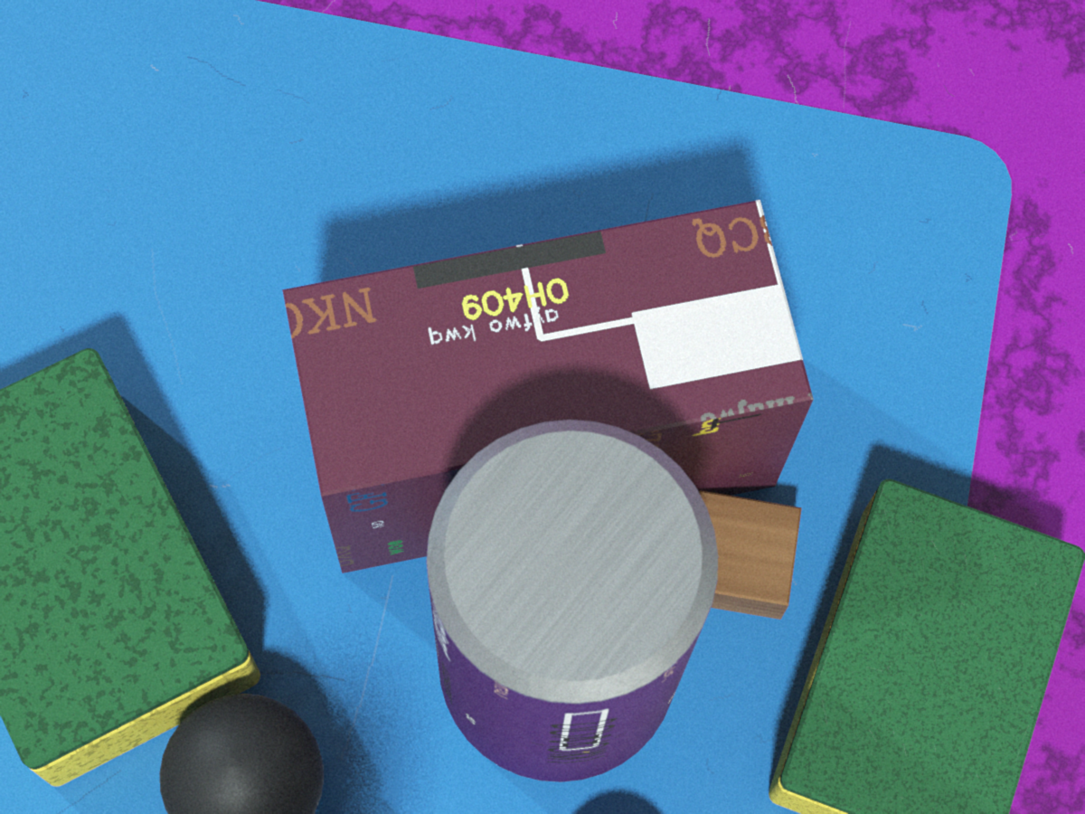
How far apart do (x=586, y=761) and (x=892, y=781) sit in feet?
0.263

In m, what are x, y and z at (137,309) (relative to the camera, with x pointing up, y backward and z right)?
(0.029, -0.620, -0.119)

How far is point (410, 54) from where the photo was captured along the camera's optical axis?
649mm

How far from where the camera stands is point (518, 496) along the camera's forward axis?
0.477m

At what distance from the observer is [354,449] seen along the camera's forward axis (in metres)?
0.525

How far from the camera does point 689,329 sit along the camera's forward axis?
0.538 metres

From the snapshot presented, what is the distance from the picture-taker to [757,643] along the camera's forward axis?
59.2cm

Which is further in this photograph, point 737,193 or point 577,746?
point 737,193

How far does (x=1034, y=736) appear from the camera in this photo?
587 mm

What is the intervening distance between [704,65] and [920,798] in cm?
23.6

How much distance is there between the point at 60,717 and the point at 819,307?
0.812 ft

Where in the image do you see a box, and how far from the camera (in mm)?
(542,351), 535 mm

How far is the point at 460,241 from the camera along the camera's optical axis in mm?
630

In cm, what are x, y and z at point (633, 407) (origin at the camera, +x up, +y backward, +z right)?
(0.0, -53.1, 2.3)

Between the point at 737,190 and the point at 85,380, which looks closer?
the point at 85,380

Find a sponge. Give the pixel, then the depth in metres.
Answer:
(929, 663), 0.560 metres

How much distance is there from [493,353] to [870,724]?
5.50 inches

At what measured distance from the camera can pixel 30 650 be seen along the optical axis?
551mm

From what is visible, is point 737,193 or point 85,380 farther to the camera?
point 737,193
